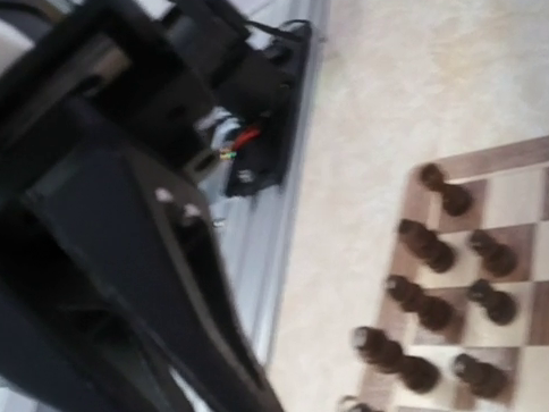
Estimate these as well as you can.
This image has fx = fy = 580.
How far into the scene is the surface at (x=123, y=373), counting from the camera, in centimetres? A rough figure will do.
13 centimetres

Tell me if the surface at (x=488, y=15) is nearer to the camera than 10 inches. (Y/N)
N

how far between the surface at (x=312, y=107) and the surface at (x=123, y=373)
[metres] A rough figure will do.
0.40 metres

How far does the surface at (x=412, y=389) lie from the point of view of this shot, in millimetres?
260 millimetres

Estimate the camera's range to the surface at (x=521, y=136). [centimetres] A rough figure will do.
33 centimetres

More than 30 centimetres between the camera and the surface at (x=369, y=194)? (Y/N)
Y

